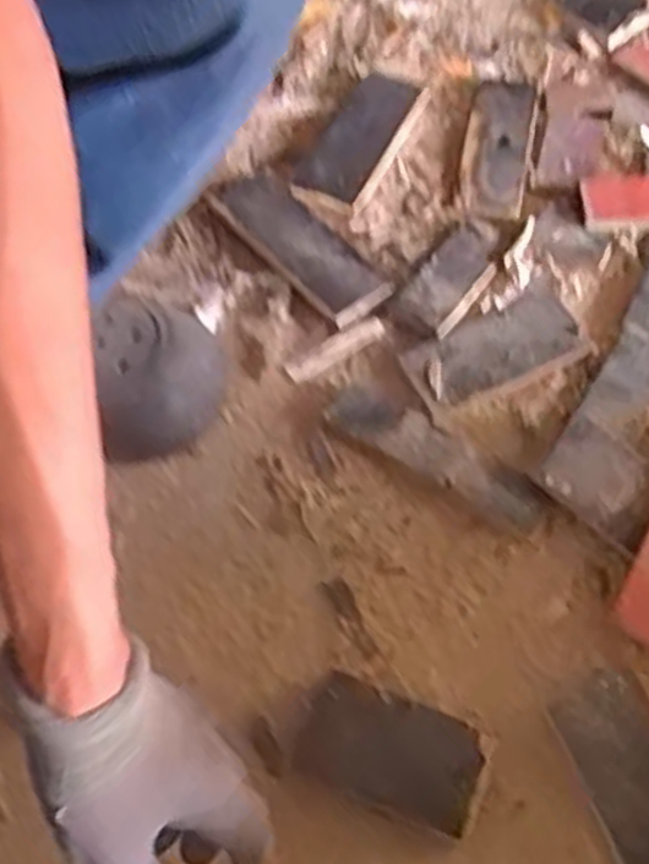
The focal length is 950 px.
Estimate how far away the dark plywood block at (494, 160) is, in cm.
86.4
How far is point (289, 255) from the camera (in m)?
0.791
